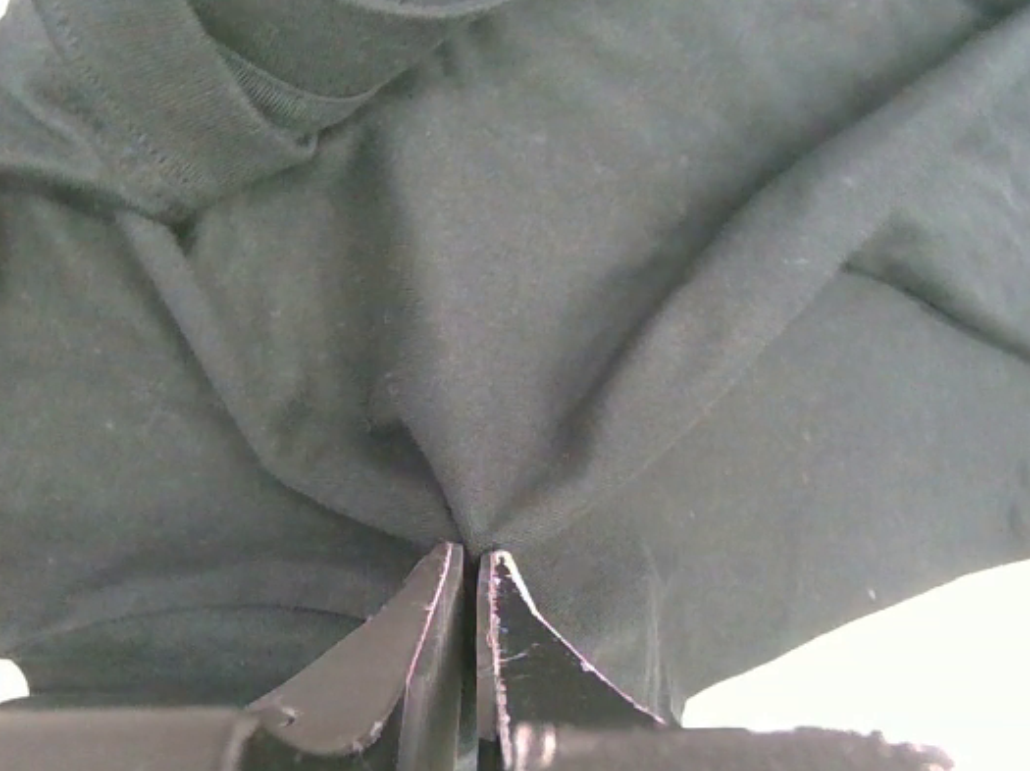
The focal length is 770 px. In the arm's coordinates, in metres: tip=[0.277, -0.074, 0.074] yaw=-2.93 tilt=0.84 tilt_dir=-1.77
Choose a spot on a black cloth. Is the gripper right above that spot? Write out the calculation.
Black cloth: at (693, 283)
Where the gripper would land: (420, 530)
Error right in the image ≈ 0.080 m
Error up in the image ≈ 0.060 m
Image right, in the arm's axes = (cos(yaw), sin(yaw)) = (cos(-2.93), sin(-2.93)) = (-0.978, -0.210)
Image up, in the arm's axes = (-sin(yaw), cos(yaw)) = (0.210, -0.978)
Move = error right * image right + error up * image up = 0.080 * (-0.978, -0.210) + 0.060 * (0.210, -0.978) = (-0.066, -0.075) m
Target = tip + move = (0.277, -0.074) + (-0.066, -0.075) = (0.211, -0.149) m
Distance to move = sqrt((-0.066)^2 + (-0.075)^2) = 0.100 m
Lined up (within 0.02 m)? 0.100 >= 0.02, so no
